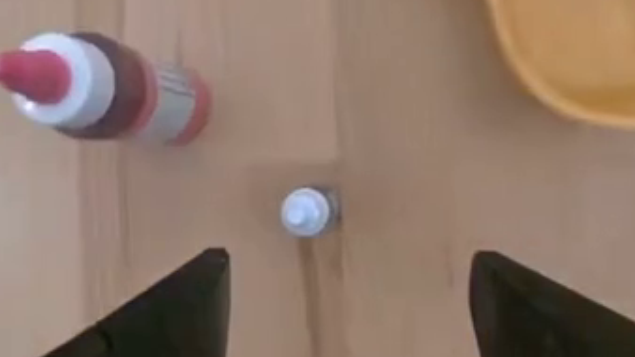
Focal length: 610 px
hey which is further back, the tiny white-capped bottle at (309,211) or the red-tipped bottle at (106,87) Farther: the tiny white-capped bottle
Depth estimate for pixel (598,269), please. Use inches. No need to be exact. Pixel (598,269) sits about 10 in away.
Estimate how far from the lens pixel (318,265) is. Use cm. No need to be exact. 26 cm.
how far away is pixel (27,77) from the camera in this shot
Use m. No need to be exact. 0.16 m or so.
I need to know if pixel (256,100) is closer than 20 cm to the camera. no
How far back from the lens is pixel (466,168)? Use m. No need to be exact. Pixel (466,168) sits about 0.25 m away.
